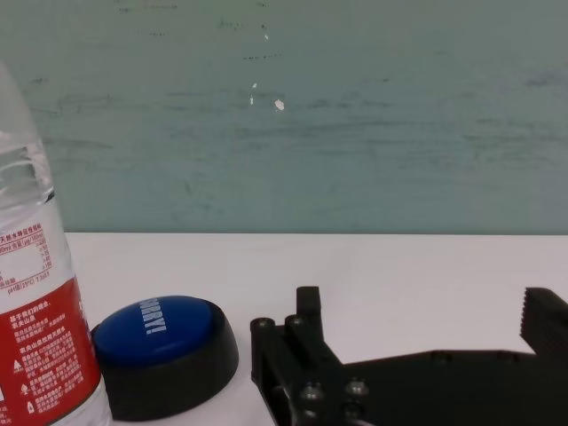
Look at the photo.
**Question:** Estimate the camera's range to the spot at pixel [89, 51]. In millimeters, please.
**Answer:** 517 mm

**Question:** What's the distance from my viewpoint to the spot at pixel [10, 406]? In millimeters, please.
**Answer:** 212 mm

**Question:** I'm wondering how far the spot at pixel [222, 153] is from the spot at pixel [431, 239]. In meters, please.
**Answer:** 0.211 m

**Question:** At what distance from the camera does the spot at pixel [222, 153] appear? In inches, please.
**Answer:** 20.4 in

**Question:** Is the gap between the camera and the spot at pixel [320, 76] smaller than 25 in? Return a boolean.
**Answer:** true

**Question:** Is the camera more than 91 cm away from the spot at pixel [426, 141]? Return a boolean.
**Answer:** false

